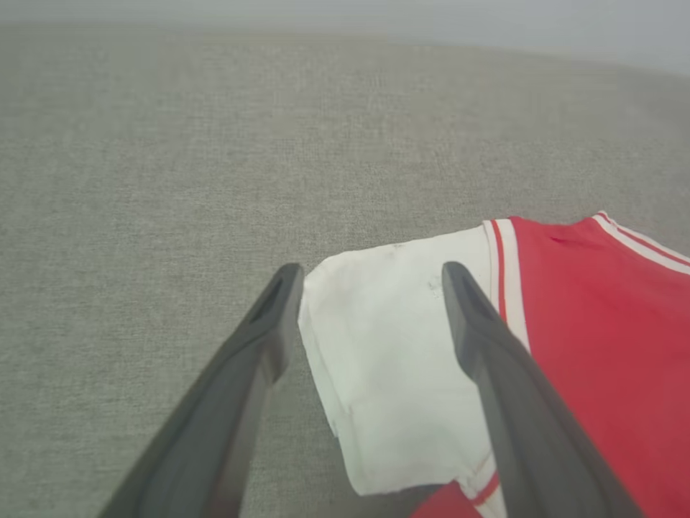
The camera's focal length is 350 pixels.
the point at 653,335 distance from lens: 19 centimetres
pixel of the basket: Basket not visible
